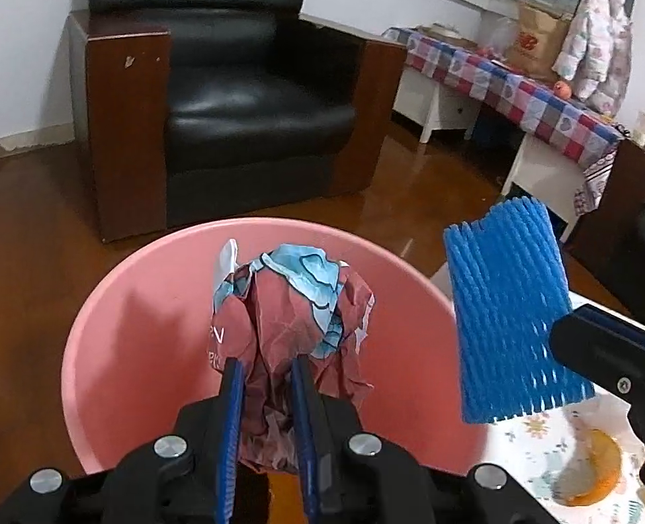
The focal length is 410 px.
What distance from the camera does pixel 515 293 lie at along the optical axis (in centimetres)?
15.2

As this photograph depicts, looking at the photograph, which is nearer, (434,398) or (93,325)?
(93,325)

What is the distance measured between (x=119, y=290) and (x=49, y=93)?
151.0 centimetres

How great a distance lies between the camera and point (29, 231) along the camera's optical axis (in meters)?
0.935

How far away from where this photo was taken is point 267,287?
0.136m

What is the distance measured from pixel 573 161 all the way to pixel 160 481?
1792mm

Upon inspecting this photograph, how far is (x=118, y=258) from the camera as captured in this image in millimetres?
943

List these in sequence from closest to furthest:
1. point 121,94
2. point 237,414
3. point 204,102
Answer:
point 237,414, point 121,94, point 204,102

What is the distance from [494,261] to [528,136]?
5.647 ft

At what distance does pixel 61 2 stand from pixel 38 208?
0.773m

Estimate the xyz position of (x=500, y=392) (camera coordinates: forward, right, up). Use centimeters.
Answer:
(14.4, 7.1, -5.0)

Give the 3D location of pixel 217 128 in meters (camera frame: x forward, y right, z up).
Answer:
(0.920, -0.246, 0.324)

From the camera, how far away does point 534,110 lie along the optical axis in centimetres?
146.2

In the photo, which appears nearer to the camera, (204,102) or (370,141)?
(204,102)

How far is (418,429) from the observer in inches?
9.82

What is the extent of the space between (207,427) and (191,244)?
0.185 m

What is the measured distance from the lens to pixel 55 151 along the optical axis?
1.290 m

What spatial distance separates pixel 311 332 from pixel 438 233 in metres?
1.307

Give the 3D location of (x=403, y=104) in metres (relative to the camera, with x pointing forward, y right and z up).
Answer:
(2.074, 0.458, 0.845)

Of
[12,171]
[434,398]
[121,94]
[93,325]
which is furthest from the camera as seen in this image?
[12,171]

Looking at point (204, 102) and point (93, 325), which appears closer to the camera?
point (93, 325)

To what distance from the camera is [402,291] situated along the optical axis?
0.891ft

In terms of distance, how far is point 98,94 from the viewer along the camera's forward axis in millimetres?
710
